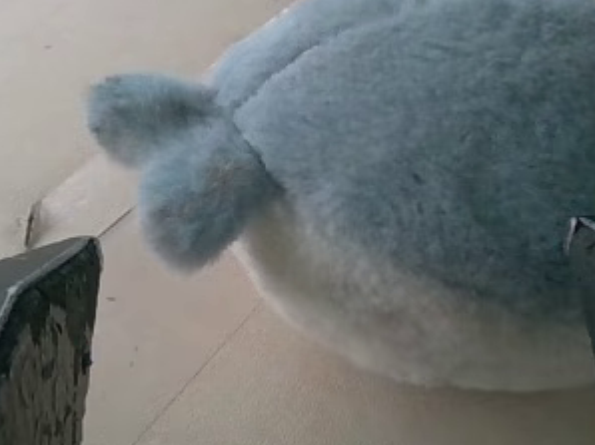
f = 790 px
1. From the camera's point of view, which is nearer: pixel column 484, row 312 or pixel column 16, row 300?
Pixel column 16, row 300
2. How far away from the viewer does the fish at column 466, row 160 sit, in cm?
10.8 cm
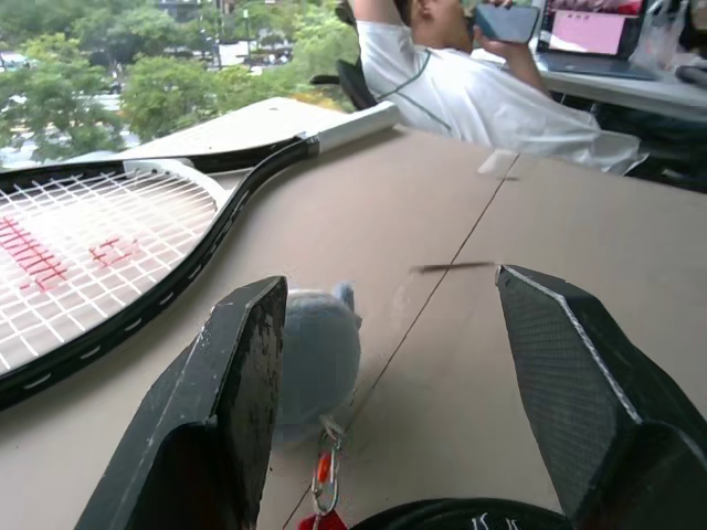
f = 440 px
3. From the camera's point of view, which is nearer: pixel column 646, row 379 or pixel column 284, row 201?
Pixel column 646, row 379
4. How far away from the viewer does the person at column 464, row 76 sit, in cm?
87.9 cm
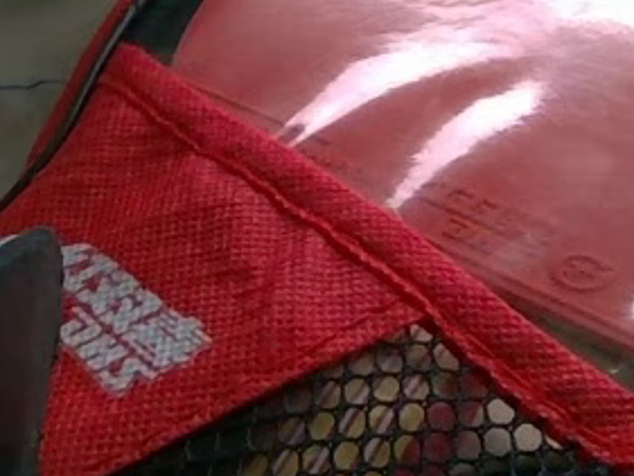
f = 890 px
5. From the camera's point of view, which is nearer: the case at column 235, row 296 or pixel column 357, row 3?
The case at column 235, row 296
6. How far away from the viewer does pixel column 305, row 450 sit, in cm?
11.4 cm
